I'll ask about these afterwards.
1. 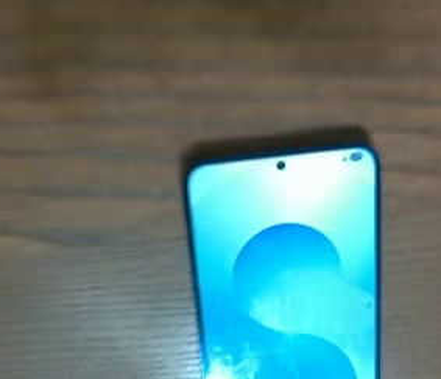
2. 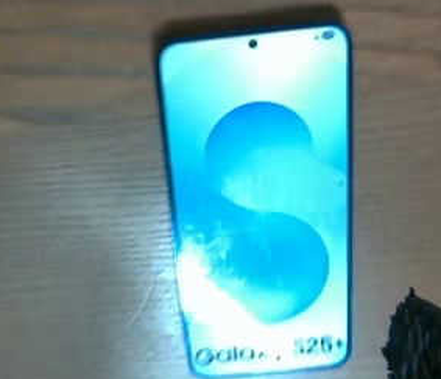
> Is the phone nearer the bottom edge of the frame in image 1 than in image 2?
yes
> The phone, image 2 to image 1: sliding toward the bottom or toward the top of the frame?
toward the bottom
